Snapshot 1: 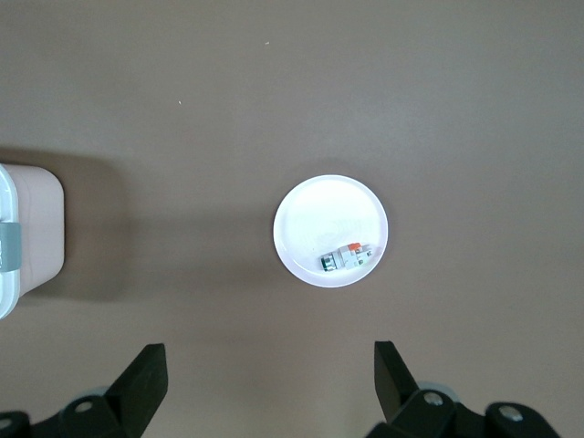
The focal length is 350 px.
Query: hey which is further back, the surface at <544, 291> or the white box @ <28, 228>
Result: It would be the surface at <544, 291>.
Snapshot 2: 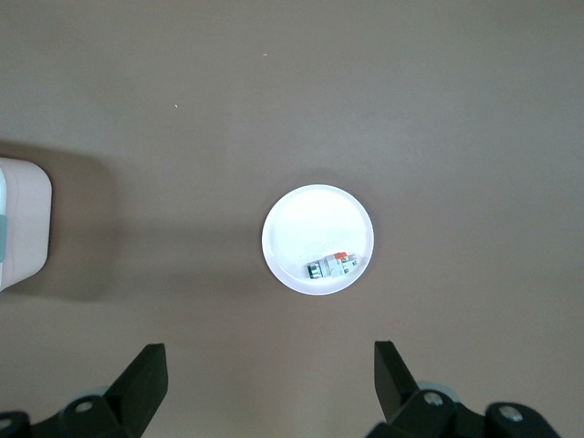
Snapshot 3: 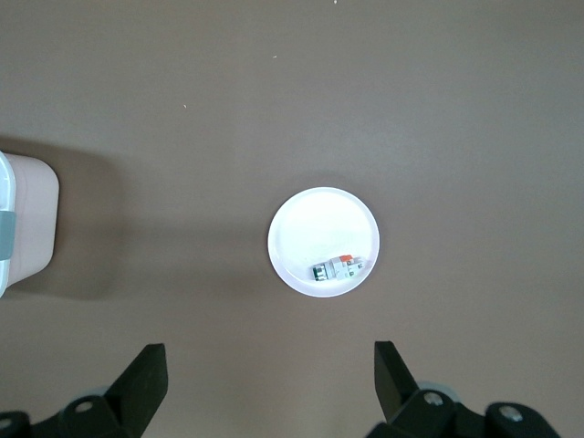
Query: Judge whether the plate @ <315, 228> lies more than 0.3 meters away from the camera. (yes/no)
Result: Yes
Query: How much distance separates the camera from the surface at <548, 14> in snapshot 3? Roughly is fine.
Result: About 0.56 meters.
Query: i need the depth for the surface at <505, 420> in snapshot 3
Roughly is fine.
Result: About 0.09 meters from the camera.
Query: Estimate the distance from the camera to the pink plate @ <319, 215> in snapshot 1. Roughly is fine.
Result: 0.58 meters or so.
